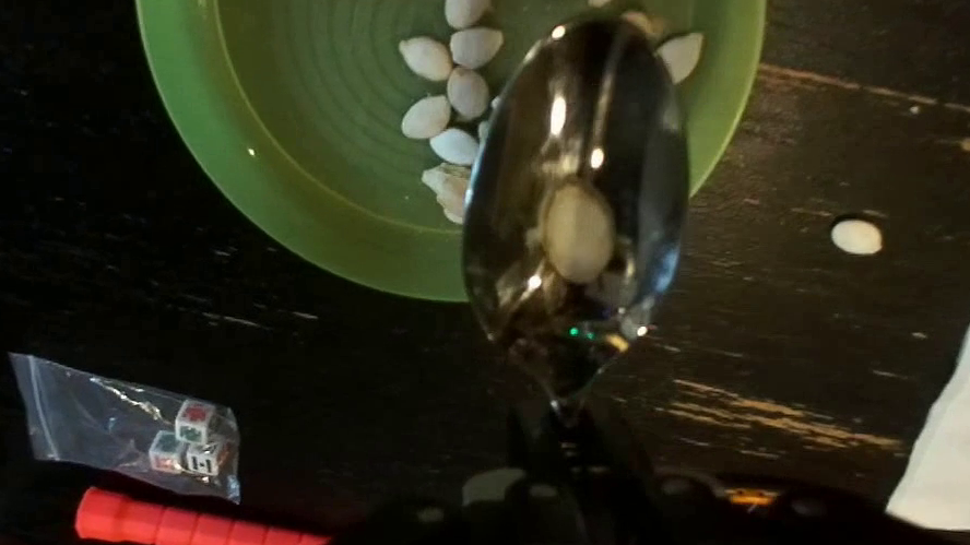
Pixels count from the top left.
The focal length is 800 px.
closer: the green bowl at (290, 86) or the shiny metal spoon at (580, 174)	the shiny metal spoon
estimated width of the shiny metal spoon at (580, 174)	39 mm
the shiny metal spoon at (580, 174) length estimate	67 mm
